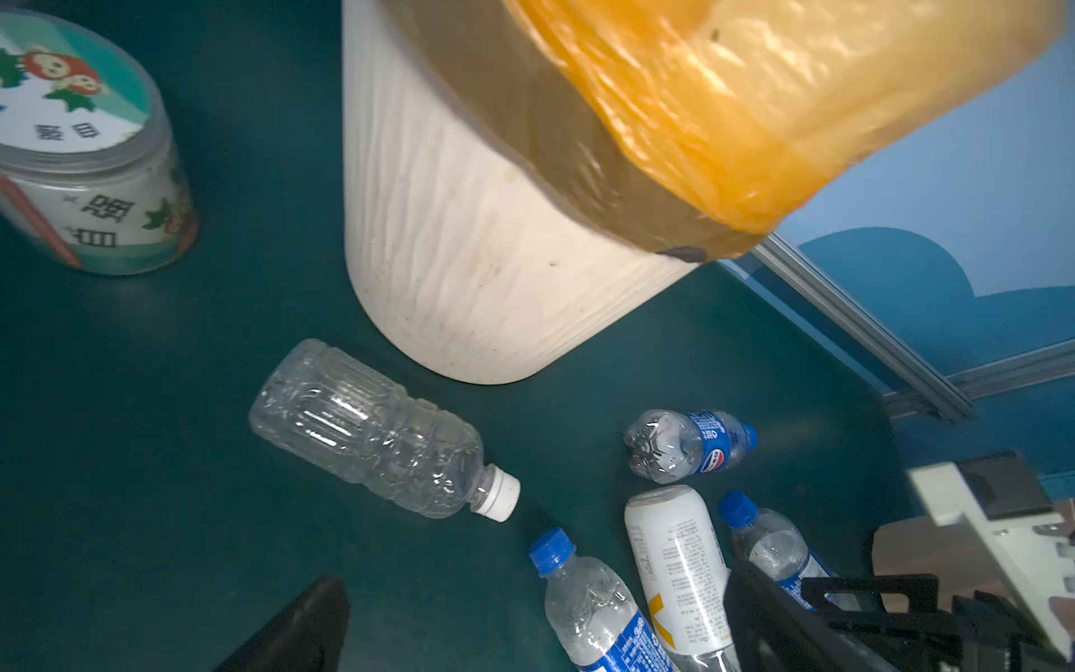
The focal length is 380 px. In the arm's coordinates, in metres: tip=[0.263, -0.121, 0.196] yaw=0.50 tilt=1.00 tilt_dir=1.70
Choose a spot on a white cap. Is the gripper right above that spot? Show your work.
White cap: at (501, 498)
Going straight down, the gripper lands at: (389, 560)
Offset right in the image: about 0.057 m
Offset up in the image: about 0.033 m
Image right, in the arm's axes = (cos(yaw), sin(yaw)) = (cos(0.50), sin(0.50)) = (0.878, 0.479)
Image up, in the arm's axes = (-sin(yaw), cos(yaw)) = (-0.479, 0.878)
Move = offset right * image right + offset up * image up = 0.057 * (0.878, 0.479) + 0.033 * (-0.479, 0.878) = (0.034, 0.056) m
Target = tip + move = (0.263, -0.121) + (0.034, 0.056) = (0.297, -0.065) m
Length of the move = sqrt(0.034^2 + 0.056^2) = 0.066 m
Lined up (within 0.02 m)? 0.066 >= 0.02, so no
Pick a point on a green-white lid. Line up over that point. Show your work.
Green-white lid: at (84, 120)
Going straight down, the gripper lands at: (389, 560)
Offset right in the image: about -0.173 m
Offset up in the image: about 0.171 m
Image right, in the arm's axes = (cos(yaw), sin(yaw)) = (cos(0.50), sin(0.50)) = (0.878, 0.479)
Image up, in the arm's axes = (-sin(yaw), cos(yaw)) = (-0.479, 0.878)
Move = offset right * image right + offset up * image up = -0.173 * (0.878, 0.479) + 0.171 * (-0.479, 0.878) = (-0.234, 0.067) m
Target = tip + move = (0.263, -0.121) + (-0.234, 0.067) = (0.029, -0.054) m
Length of the move = sqrt((-0.234)^2 + 0.067^2) = 0.243 m
Lined up already (within 0.02 m)? 0.243 >= 0.02, so no
